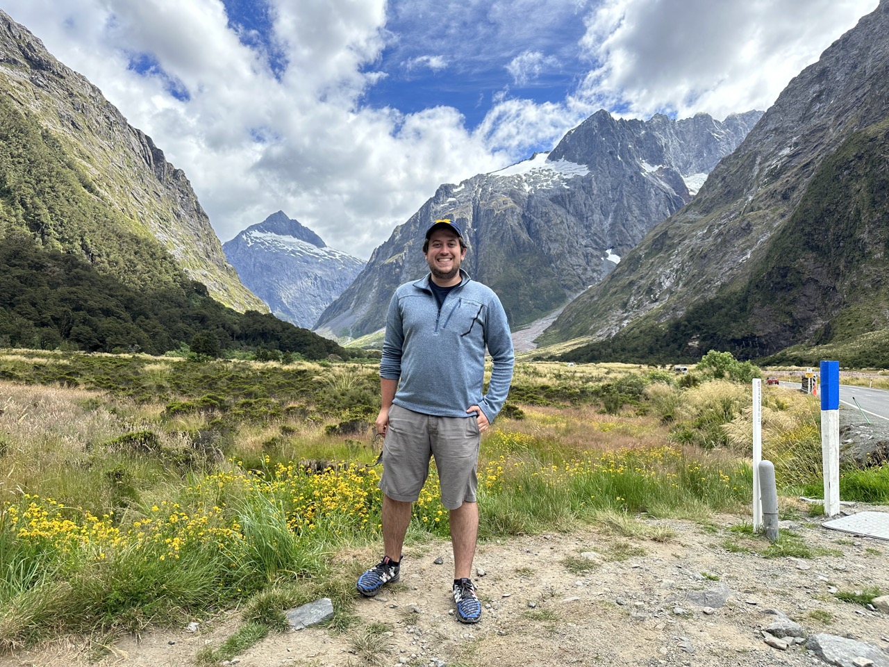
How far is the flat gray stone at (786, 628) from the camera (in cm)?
270.9
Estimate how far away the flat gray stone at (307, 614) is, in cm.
292.0
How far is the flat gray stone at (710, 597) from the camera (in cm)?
319.9
